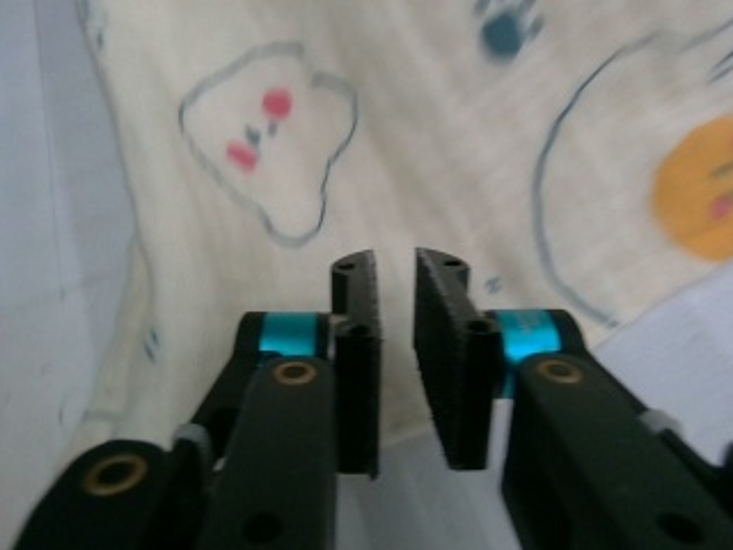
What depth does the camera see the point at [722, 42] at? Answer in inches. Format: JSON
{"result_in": 6.2}
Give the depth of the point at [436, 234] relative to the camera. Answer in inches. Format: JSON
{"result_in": 5.3}
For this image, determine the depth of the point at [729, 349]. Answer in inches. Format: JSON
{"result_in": 4.6}
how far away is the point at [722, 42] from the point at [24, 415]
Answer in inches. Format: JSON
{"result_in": 8.9}
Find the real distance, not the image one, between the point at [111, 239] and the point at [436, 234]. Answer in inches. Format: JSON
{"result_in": 3.7}
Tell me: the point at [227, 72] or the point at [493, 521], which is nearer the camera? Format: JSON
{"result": "point at [493, 521]"}
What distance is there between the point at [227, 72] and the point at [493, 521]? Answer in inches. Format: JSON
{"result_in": 6.1}
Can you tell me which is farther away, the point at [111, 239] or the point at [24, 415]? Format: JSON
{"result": "point at [111, 239]"}
